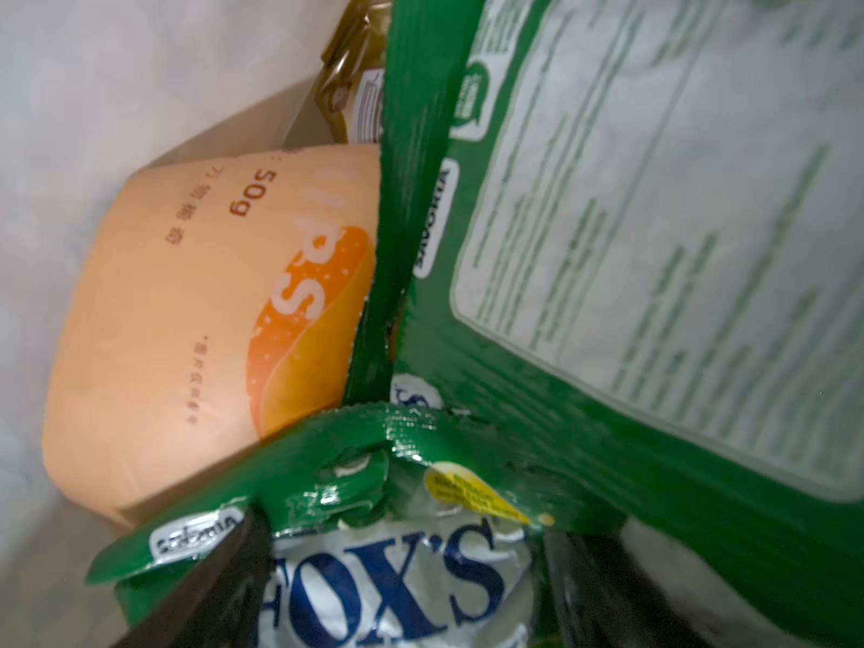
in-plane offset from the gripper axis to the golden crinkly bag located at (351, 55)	left: 1.8 cm / up: 10.7 cm
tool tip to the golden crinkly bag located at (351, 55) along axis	8.7 cm
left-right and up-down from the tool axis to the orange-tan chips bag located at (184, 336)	left: 5.1 cm / up: 4.7 cm
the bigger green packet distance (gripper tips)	8.1 cm
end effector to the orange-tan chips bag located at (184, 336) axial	1.2 cm
